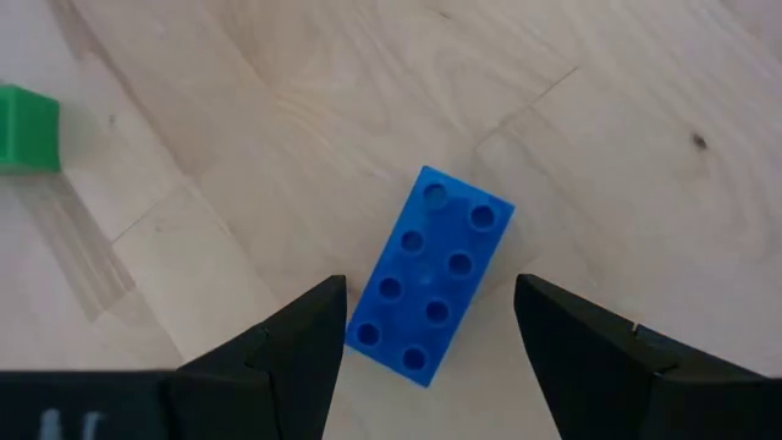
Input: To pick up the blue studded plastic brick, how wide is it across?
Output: 3.2 centimetres
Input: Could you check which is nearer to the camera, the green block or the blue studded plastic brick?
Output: The blue studded plastic brick
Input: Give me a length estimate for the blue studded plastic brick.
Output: 6.2 centimetres
